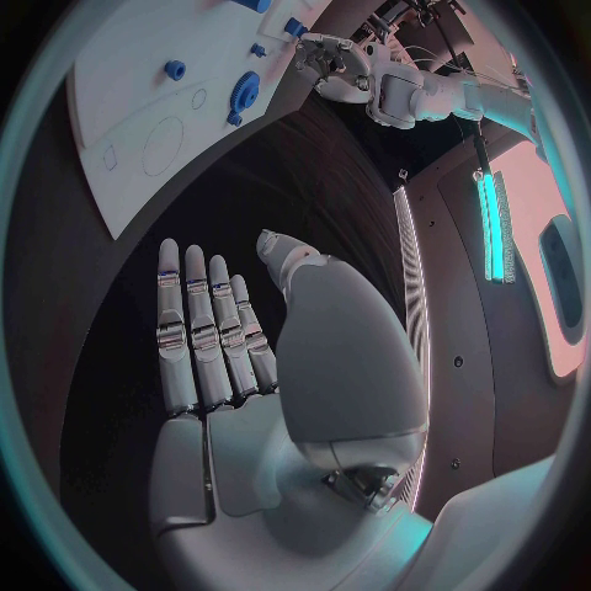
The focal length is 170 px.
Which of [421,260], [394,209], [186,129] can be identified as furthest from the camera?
[394,209]

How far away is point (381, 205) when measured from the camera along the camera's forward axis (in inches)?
72.82

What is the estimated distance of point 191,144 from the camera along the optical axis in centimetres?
17.7

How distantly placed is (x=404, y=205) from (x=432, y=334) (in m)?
1.928

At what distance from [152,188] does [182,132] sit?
72 mm

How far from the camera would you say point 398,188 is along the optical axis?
253.6cm

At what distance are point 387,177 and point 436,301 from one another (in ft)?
6.897

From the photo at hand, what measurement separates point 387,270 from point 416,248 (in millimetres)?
888

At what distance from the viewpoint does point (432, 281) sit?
4.851ft

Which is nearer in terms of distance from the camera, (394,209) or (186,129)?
(186,129)

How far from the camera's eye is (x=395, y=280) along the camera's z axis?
5.345ft

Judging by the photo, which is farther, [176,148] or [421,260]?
[421,260]

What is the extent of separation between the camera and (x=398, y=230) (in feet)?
7.244

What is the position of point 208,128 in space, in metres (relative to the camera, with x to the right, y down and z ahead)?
(-0.125, -0.204, 0.186)

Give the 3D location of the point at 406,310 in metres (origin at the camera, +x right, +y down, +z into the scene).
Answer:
(1.379, 0.148, 1.690)

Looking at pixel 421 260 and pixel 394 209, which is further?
pixel 394 209

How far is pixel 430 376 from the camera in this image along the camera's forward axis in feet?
3.806

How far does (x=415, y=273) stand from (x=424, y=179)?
1503 millimetres

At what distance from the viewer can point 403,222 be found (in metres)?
2.228

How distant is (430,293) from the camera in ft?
4.803

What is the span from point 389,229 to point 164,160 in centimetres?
230.9

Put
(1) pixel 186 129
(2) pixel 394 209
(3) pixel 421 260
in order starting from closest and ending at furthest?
(1) pixel 186 129 < (3) pixel 421 260 < (2) pixel 394 209

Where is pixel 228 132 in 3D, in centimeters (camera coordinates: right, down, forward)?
(-11.8, -24.6, 24.2)
